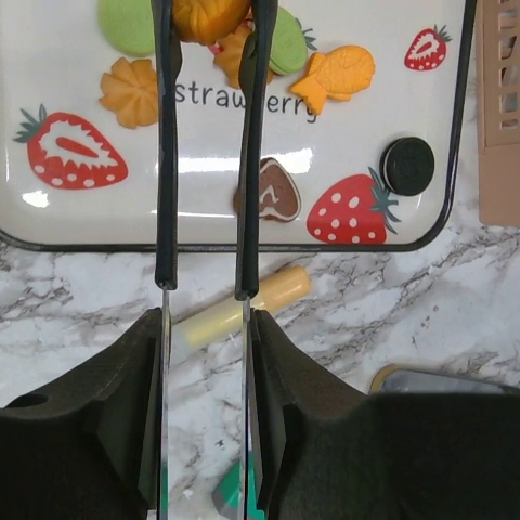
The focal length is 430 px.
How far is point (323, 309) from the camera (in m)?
0.34
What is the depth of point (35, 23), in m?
0.24
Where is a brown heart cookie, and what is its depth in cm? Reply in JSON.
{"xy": [281, 200], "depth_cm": 30.3}
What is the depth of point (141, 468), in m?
0.11
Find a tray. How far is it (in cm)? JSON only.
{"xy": [35, 56], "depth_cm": 24.7}
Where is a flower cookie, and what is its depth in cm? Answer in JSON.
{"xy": [129, 89], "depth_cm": 26.0}
